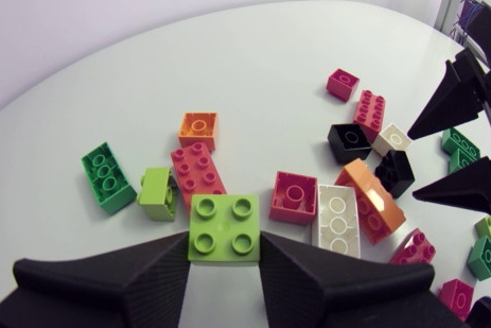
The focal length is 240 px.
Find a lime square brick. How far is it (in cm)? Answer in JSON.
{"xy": [224, 225], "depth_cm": 10.6}
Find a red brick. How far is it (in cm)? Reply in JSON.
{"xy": [198, 172], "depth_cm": 18.8}
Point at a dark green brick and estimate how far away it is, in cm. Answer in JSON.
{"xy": [108, 179], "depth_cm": 19.0}
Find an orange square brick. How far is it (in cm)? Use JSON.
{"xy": [198, 127], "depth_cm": 22.1}
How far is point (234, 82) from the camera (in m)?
0.281
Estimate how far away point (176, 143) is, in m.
0.232
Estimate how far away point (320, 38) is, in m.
0.344
